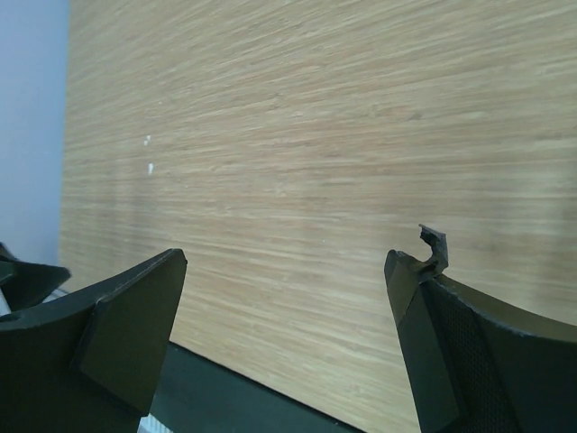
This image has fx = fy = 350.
1. Check whether the distance from the camera to point (396, 23) is below 20 centimeters.
no
2. So which is further, point (50, 78) or point (419, 327)? Tell me briefly.
Point (50, 78), I'd say.
3. Estimate how far from the lens point (435, 98) is. Report lengths in cm. Answer in a sentence.
It's about 24 centimeters away.
4. Point (151, 209) is how far from the camera, in cm? Answer in a sentence.
The camera is 46 centimeters from point (151, 209).
5. What's the z-distance of point (83, 88) from the camera, in cm? Answer in a sentence.
I'd say 60 centimeters.
6. Can you tell how far point (33, 197) is from the camera, in cm? Tell me briefly.
Estimated at 71 centimeters.
7. Quick check: how far is point (435, 98) from point (83, 88), in cm? Tell me briefly.
Around 59 centimeters.
